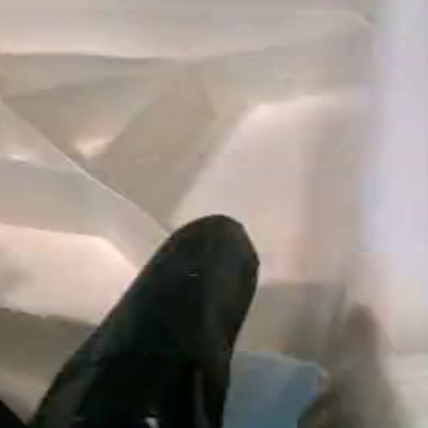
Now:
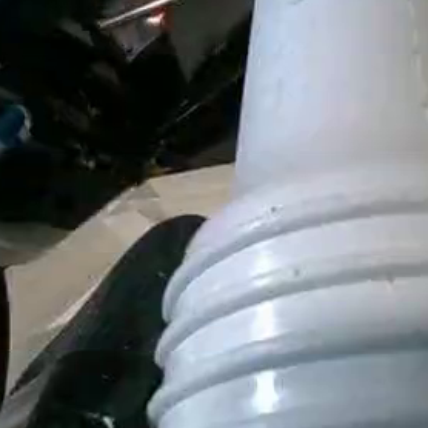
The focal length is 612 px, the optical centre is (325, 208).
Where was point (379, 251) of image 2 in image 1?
moved
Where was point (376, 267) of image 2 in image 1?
moved
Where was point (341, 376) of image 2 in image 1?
moved
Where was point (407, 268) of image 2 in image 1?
moved
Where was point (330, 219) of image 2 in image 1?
moved
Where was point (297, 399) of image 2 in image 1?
moved
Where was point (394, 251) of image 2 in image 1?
moved
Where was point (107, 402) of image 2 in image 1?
on the gripper
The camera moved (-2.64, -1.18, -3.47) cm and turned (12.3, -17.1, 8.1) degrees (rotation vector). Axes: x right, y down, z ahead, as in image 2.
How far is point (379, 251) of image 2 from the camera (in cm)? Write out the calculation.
In image 1: it moved, so can't triangulate
Estimated depth ≈ 6.0 cm
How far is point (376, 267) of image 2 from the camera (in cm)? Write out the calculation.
In image 1: it moved, so can't triangulate
Estimated depth ≈ 5.9 cm
